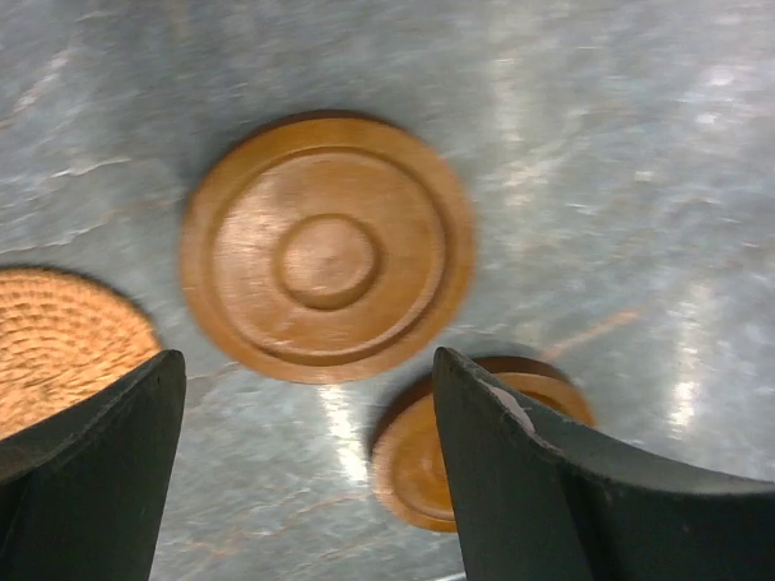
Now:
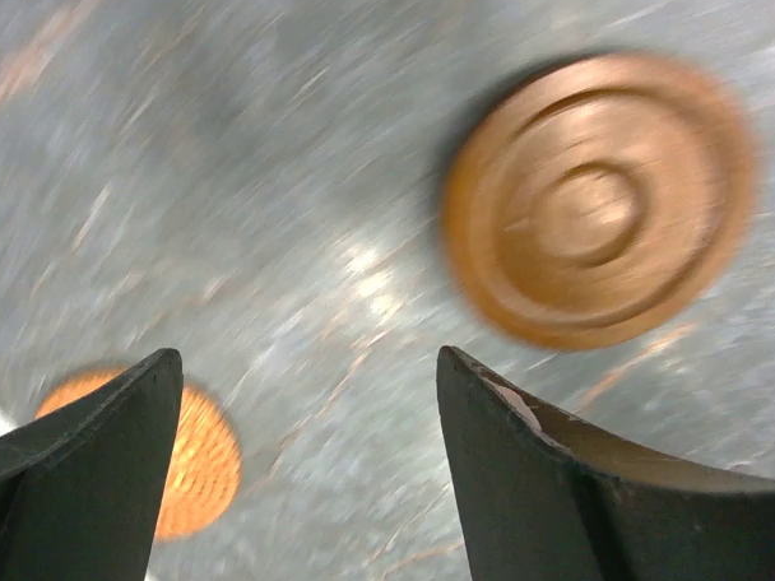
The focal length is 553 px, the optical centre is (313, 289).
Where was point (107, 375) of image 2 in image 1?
[31, 273]
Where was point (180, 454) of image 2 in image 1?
[105, 373]
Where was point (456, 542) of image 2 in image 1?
[372, 488]
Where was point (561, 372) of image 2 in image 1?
[512, 339]
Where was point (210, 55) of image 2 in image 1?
out of view
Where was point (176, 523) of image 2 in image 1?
hidden
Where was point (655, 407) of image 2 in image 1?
[582, 382]
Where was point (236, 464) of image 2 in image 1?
hidden
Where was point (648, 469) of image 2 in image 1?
on the gripper
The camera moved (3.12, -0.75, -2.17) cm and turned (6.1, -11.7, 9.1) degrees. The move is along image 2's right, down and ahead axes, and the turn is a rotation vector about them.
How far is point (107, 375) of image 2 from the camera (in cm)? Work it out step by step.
Match in image 1: (31, 273)
Lens distortion: small
Corrected for the turn = (31, 273) rotated by (-6.1, 11.7, -9.1) degrees = (165, 364)
Parallax in x = 165 - 107 = 58 px
Pixels from centre = 165 - 313 = -148 px
Depth = (focal length * move right - pixels from centre * move ahead) / parallax = (553 * 3.12 - (-148) * (-2.17)) / 58 = (1725.36 - 321.16) / 58 = 1404.2 / 58 = 24.2 cm
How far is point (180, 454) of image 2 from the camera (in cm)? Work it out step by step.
Match in image 1: (105, 373)
Lens distortion: small
Corrected for the turn = (105, 373) rotated by (-6.1, 11.7, -9.1) degrees = (242, 451)
Parallax in x = 242 - 180 = 62 px
Pixels from centre = 242 - 313 = -71 px
Depth = (focal length * move right - pixels from centre * move ahead) / parallax = (553 * 3.12 - (-71) * (-2.17)) / 62 = (1725.36 - 154.07) / 62 = 1571.29 / 62 = 25.3 cm
